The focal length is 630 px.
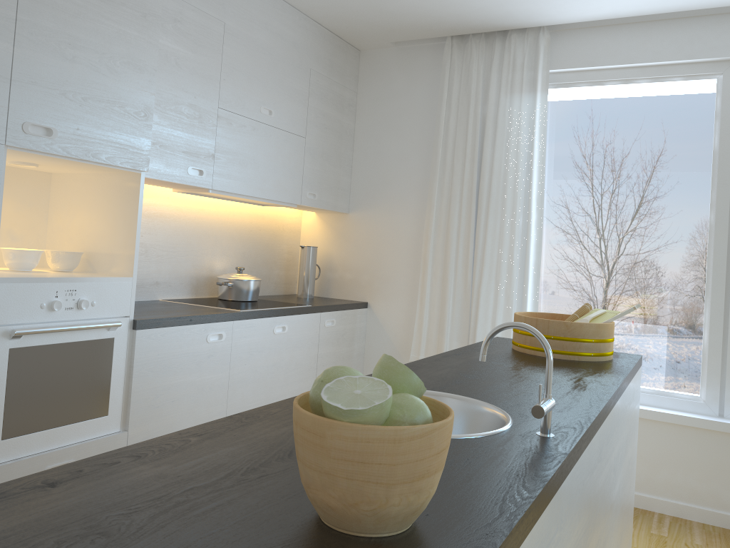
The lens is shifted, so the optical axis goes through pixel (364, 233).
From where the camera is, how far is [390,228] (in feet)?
14.0

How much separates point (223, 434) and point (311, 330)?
2.61 meters

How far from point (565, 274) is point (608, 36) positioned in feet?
4.63

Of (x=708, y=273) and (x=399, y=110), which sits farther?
(x=399, y=110)

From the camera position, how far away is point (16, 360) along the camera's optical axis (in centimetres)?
212

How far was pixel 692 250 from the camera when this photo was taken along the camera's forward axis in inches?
137

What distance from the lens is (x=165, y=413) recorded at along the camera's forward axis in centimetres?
271

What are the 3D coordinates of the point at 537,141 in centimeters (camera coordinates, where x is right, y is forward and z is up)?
(104, 378, 55)

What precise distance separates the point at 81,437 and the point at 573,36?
10.9 feet

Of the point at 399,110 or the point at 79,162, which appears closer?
the point at 79,162

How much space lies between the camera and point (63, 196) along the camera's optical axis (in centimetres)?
277

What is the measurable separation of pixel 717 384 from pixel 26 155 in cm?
344

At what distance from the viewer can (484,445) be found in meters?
1.15

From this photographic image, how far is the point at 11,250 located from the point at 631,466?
244 centimetres

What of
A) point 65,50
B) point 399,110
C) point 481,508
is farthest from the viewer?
point 399,110

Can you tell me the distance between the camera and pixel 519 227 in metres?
3.77

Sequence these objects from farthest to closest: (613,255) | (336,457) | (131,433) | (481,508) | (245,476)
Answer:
(613,255), (131,433), (245,476), (481,508), (336,457)

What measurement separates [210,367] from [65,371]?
76cm

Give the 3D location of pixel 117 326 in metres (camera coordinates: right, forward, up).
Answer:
(-0.96, 2.45, -0.36)

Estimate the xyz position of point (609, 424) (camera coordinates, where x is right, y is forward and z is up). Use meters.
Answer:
(0.64, 1.65, -0.50)

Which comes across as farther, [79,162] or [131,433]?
[131,433]

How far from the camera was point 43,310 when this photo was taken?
2.20m

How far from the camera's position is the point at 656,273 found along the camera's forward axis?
140 inches
